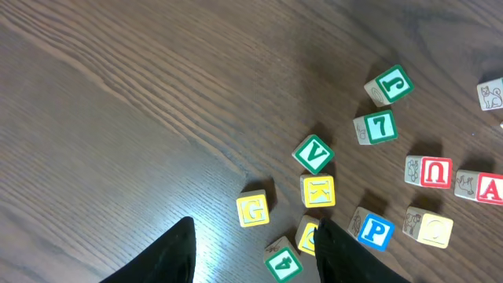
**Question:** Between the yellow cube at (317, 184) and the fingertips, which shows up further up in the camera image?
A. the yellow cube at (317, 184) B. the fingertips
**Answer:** A. the yellow cube at (317, 184)

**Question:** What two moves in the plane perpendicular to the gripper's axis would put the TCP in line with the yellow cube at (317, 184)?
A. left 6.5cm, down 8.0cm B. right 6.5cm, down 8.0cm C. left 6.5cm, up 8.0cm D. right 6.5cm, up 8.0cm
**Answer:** B. right 6.5cm, down 8.0cm

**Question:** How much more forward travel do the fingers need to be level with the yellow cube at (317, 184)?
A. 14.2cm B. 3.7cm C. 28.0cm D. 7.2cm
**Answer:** A. 14.2cm

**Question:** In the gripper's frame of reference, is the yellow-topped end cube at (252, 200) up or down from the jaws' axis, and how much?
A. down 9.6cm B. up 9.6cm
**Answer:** A. down 9.6cm

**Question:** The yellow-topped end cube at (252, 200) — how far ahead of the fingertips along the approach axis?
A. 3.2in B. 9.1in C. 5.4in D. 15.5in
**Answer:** C. 5.4in

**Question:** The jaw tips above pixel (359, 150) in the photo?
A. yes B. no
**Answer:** B. no

